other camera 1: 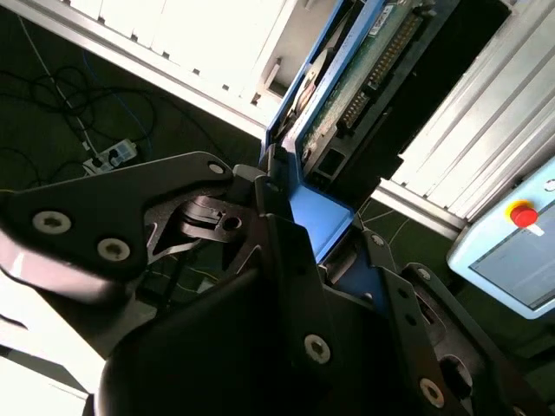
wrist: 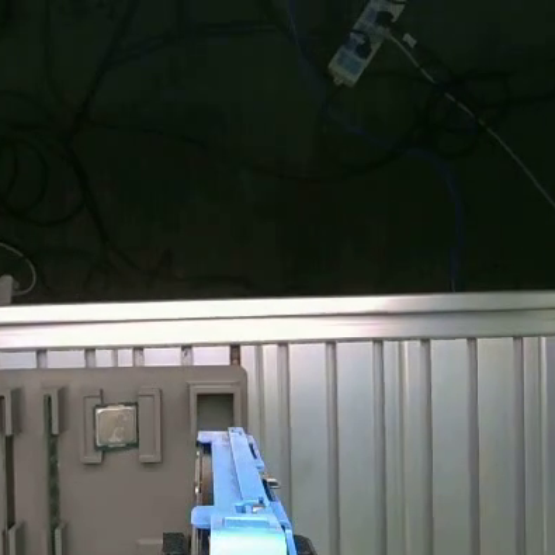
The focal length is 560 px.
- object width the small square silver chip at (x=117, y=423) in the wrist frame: 3.3 cm
